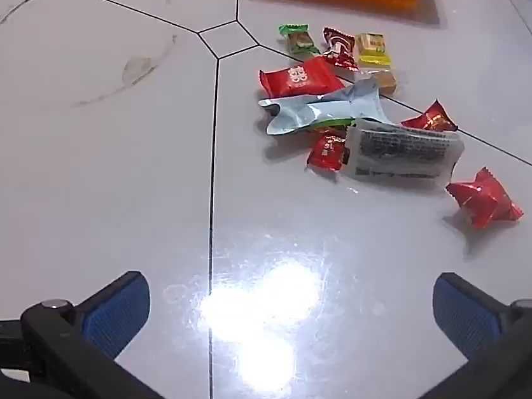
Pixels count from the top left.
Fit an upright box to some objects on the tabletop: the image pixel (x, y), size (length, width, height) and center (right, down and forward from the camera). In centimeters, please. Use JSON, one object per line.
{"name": "red candy wrapper", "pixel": [485, 200], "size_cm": [5.8, 4.9, 3.9], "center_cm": [16.9, 0.5, 33.8]}
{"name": "red candy wrapper", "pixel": [314, 76], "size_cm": [6.2, 3.7, 3.1], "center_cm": [2.9, -9.4, 39.2]}

